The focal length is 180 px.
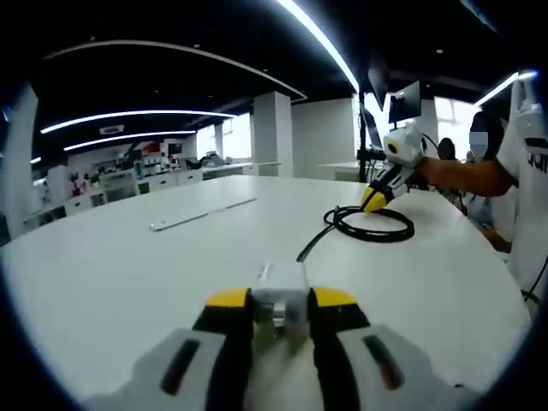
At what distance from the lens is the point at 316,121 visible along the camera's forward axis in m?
4.763

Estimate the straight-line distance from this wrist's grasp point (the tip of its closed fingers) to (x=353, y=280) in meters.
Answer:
0.089

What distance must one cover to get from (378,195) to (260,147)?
4.451 metres

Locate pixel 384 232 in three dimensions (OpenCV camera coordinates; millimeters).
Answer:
(159, 42, 233)

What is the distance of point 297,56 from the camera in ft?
8.219

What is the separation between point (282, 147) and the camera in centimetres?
431.2

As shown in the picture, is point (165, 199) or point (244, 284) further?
point (165, 199)

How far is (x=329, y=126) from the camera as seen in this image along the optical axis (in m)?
4.594

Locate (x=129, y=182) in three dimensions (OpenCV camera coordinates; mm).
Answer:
(-1450, -212, 1324)

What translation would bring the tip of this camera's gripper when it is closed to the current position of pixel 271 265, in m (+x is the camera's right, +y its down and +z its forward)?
(-0.001, -0.006, 0.000)

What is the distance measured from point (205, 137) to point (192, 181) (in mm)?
4554

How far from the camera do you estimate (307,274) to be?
0.576 ft

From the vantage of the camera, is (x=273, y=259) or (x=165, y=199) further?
(x=165, y=199)

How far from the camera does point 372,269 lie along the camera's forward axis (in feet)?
0.558

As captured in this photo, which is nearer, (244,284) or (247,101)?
(244,284)

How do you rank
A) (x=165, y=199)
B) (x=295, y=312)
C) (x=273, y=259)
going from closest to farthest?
(x=295, y=312), (x=273, y=259), (x=165, y=199)

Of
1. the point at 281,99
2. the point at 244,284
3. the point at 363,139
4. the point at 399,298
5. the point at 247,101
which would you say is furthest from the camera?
the point at 247,101

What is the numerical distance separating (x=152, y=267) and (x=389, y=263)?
28.9 centimetres

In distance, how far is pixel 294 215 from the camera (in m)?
0.363

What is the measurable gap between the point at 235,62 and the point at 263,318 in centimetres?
353.8

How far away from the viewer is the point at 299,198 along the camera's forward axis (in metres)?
0.510

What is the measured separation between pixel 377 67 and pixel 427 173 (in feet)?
2.278

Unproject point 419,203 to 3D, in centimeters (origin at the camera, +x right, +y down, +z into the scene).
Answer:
(41.0, -0.3, 39.8)

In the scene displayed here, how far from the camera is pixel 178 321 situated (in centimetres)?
10.8

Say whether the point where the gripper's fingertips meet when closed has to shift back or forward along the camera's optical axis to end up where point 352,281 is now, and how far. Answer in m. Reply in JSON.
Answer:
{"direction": "forward", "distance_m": 0.032}

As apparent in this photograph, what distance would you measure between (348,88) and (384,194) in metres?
4.815

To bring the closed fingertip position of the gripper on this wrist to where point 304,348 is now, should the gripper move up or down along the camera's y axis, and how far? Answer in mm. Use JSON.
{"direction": "down", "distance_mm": 45}
